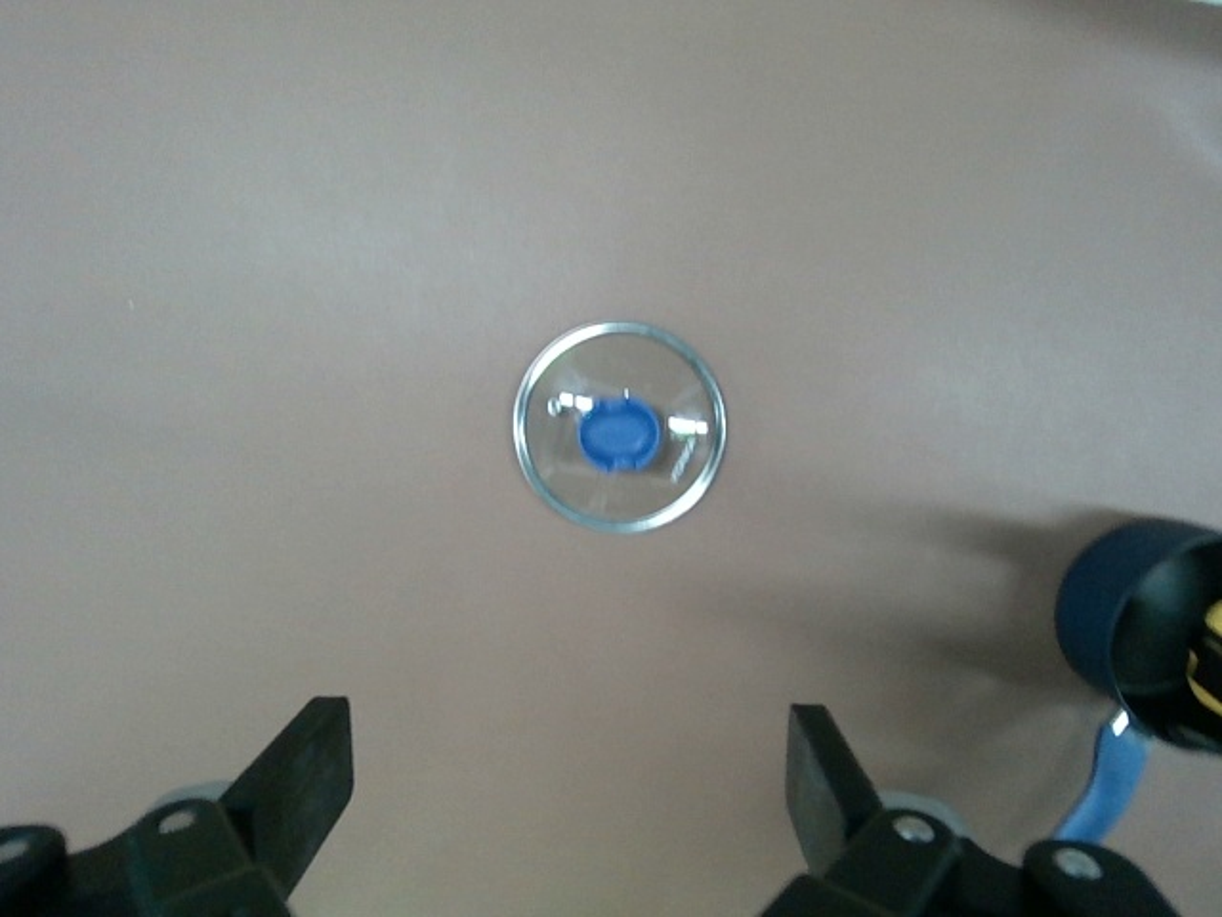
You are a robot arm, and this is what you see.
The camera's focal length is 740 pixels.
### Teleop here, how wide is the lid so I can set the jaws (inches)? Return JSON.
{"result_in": 6.8}

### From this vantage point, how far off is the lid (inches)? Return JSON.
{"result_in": 21.8}

